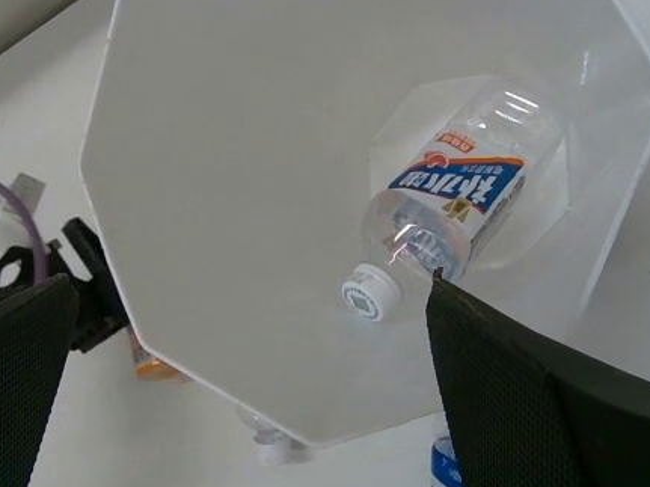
Between pixel [430, 174] and pixel [130, 362], the object deeper in the scene is pixel [130, 362].
The camera sees pixel [430, 163] at a depth of 35.6 centimetres.
Straight-line distance, pixel [169, 168] to pixel [430, 174]: 15.2 centimetres.
The range from the camera to pixel [477, 383] is 11.5 centimetres.
The z-distance from the camera to pixel [638, 324] is 43.0 centimetres.
From the look of it, pixel [632, 344] is 43.3 centimetres from the camera.
The Euclidean distance from pixel [632, 344] to pixel [430, 163] measures 20.7 centimetres.
